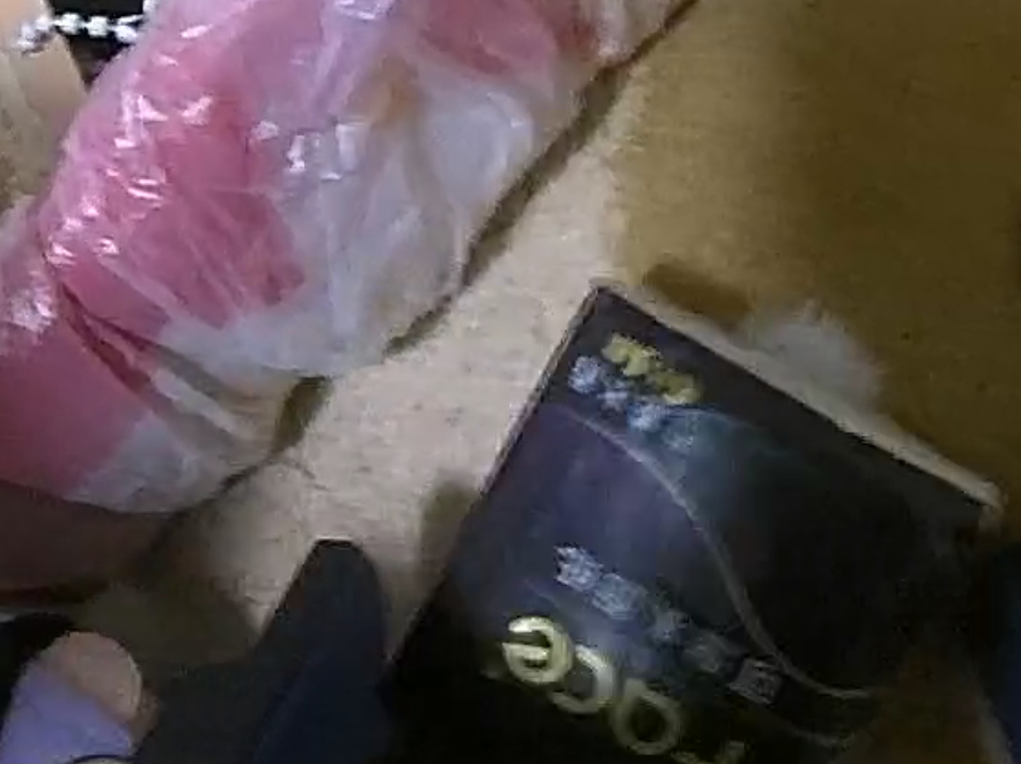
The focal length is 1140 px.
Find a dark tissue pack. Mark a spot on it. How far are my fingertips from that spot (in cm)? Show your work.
Where the fingertips would meet: at (690, 582), depth ~ 12.9 cm
Dark tissue pack: at (690, 579), depth ~ 10.5 cm
Ahead = object depth - fingertip depth = 10.5 - 12.9 = -2.4 cm
Right of the fingertips ~ 0.0 cm
Down from the fingertips ~ -0.7 cm
Straight-line distance = sqrt(ahead**2 + right**2 + down**2) = sqrt((-2.4)**2 + 0.0**2 + (-0.7)**2) = 2.5 cm
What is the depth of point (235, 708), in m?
0.085
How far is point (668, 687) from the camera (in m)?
0.106
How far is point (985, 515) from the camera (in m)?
0.102
